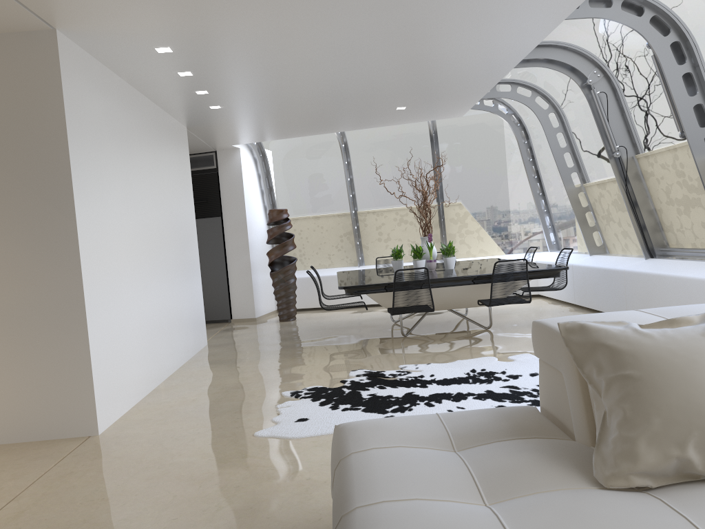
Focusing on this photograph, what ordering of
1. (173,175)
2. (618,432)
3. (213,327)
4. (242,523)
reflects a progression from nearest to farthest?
1. (618,432)
2. (242,523)
3. (173,175)
4. (213,327)

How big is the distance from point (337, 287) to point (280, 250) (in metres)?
1.62

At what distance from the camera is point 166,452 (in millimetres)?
3900

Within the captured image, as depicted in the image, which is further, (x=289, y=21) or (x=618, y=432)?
(x=289, y=21)

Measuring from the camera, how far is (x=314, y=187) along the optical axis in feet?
36.2

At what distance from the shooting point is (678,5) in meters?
5.24

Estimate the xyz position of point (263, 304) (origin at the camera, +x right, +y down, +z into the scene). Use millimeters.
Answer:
(-1556, 691, 10654)

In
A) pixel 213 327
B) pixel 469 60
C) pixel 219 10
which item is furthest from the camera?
pixel 213 327

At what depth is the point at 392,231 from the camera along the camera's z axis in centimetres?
1098

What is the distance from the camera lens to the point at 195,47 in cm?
494

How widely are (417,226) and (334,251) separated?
5.27 ft

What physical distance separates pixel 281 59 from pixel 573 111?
449 centimetres

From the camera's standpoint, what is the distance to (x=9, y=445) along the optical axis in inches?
171

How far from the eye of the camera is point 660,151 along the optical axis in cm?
639

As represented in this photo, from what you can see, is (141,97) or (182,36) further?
(141,97)

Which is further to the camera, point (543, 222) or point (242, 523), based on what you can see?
point (543, 222)

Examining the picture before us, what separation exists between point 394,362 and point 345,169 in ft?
17.1

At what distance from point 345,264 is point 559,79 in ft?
16.7

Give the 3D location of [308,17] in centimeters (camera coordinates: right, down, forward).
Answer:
(-33, -181, 448)

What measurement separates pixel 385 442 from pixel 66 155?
10.8ft

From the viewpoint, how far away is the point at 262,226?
10893 mm

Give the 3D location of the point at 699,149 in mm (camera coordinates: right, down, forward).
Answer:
(3119, -1038, 5494)

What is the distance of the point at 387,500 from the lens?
180cm
